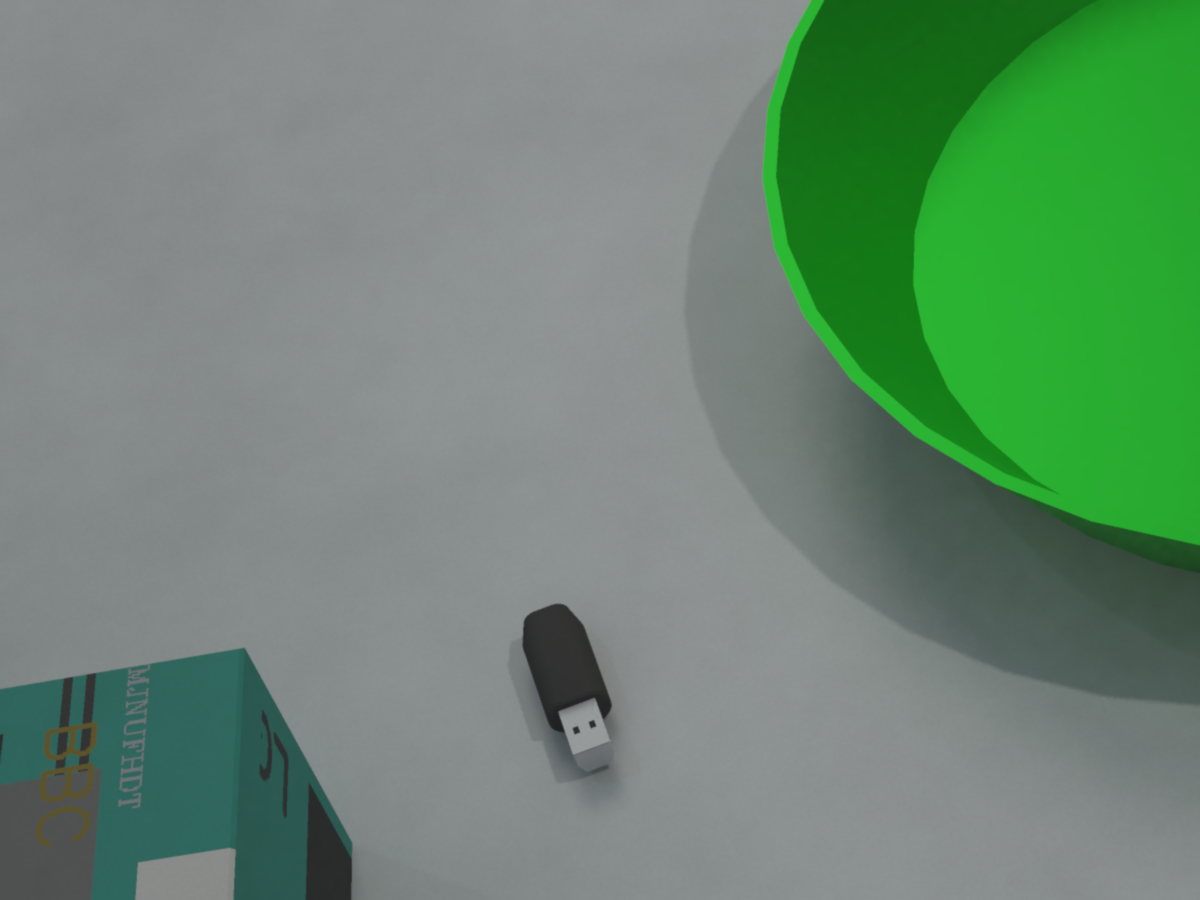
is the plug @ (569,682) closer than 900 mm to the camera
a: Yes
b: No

a: Yes

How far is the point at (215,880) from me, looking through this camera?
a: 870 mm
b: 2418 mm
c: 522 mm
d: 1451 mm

c: 522 mm

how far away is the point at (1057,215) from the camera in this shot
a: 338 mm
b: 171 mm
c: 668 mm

c: 668 mm

